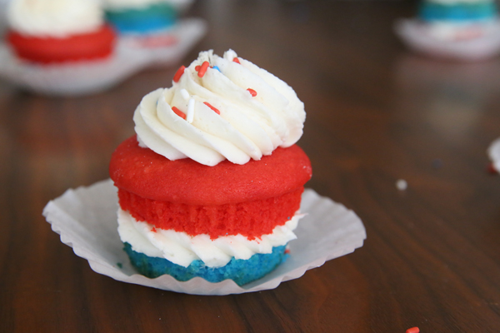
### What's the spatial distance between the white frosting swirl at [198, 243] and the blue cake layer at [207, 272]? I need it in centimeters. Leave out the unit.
1.2

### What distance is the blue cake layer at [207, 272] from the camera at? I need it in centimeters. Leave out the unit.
26.4

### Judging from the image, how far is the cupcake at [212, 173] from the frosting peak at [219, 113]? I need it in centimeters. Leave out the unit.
2.2

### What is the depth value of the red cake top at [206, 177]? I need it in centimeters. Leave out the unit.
25.2

